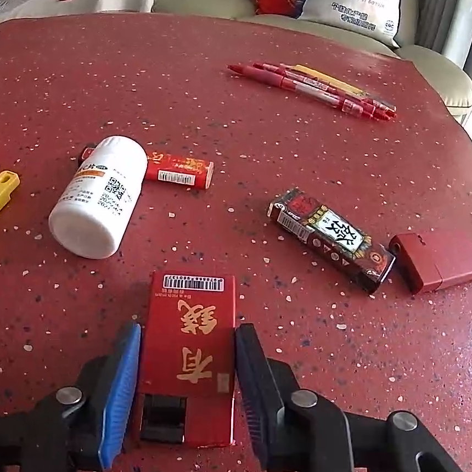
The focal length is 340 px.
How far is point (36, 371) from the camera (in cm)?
11.7
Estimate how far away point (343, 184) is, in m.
0.194
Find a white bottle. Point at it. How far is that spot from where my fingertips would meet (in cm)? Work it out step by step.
Where the fingertips would meet: pixel (190, 341), depth ≈ 12.9 cm
White bottle: pixel (89, 220), depth ≈ 13.0 cm
Forward = object depth − fingertip depth = 13.0 − 12.9 = 0.1 cm
Right of the fingertips ≈ -4.0 cm
Down from the fingertips ≈ -4.7 cm
Total distance = √(forward² + right² + down²) = √(0.1² + (-4.0)² + (-4.7)²) = 6.2 cm
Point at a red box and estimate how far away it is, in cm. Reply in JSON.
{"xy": [186, 364], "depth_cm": 11.1}
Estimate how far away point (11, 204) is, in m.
0.173
